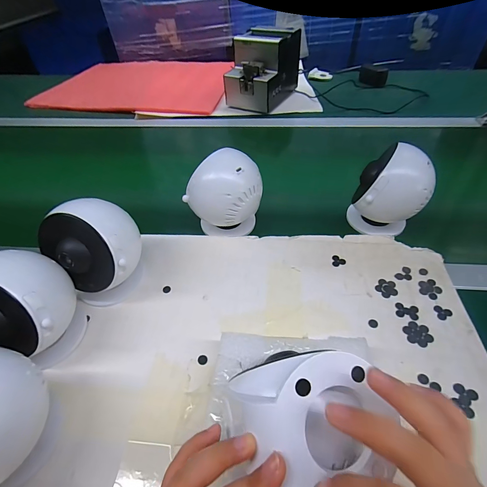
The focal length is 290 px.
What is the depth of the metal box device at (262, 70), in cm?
75.3
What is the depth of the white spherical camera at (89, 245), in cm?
35.0
